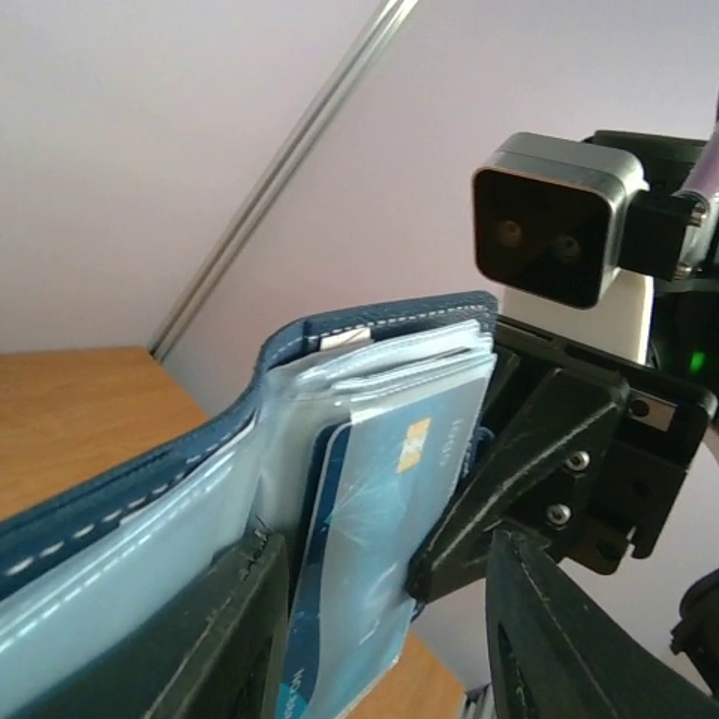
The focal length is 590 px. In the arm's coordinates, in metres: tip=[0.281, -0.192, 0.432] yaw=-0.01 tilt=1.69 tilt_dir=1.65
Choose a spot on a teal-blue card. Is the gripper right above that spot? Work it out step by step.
Teal-blue card: at (370, 525)
Where the gripper would land: (289, 671)
Gap right in the picture ≈ 0.001 m
Gap up in the picture ≈ 0.018 m
Picture right, in the arm's axes = (cos(yaw), sin(yaw)) = (cos(-0.01), sin(-0.01)) = (1.000, -0.010)
Picture up, in the arm's axes = (-sin(yaw), cos(yaw)) = (0.010, 1.000)
Move = gap right × picture right + gap up × picture up = 0.001 × (1.000, -0.010) + 0.018 × (0.010, 1.000) = (0.001, 0.018) m
Goal = tip + move = (0.281, -0.192) + (0.001, 0.018) = (0.282, -0.174) m
Distance to move = √(0.001² + 0.018²) = 0.018 m
Lined up (within 0.02 m)? 0.018 < 0.02, so yes
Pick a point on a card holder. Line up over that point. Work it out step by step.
Card holder: at (134, 495)
Where the gripper would land: (289, 671)
Gap right in the picture ≈ -0.038 m
Gap up in the picture ≈ -0.023 m, after correcting for the viewing angle (in raw pixels, the point is above the landing spot)
Picture right, in the arm's axes = (cos(yaw), sin(yaw)) = (cos(-0.01), sin(-0.01)) = (1.000, -0.010)
Picture up, in the arm's axes = (-sin(yaw), cos(yaw)) = (0.010, 1.000)
Move = gap right × picture right + gap up × picture up = -0.038 × (1.000, -0.010) + (-0.023) × (0.010, 1.000) = (-0.038, -0.023) m
Goal = tip + move = (0.281, -0.192) + (-0.038, -0.023) = (0.243, -0.215) m
Distance to move = √((-0.038)² + (-0.023)²) = 0.044 m
Lined up before moving (within 0.02 m)? 0.044 ≥ 0.02, so no
